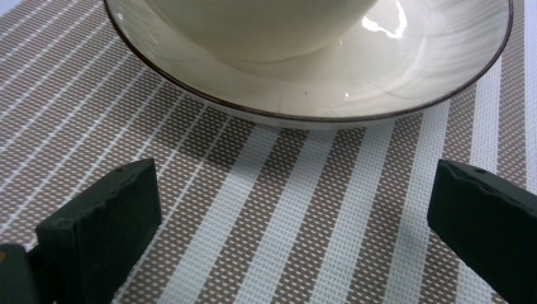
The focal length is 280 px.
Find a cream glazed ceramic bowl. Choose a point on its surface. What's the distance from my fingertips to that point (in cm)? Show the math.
Where the fingertips would meet: pixel (289, 172), depth ≈ 11.2 cm
Cream glazed ceramic bowl: pixel (417, 51), depth ≈ 13.3 cm
Ahead = object depth − fingertip depth = 13.3 − 11.2 = 2.1 cm
Right of the fingertips ≈ 6.4 cm
Down from the fingertips ≈ -5.7 cm
Straight-line distance = √(ahead² + right² + down²) = √(2.1² + 6.4² + (-5.7)²) = 8.8 cm
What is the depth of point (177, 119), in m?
0.121
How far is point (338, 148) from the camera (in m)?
0.117
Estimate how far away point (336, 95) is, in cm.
12.0
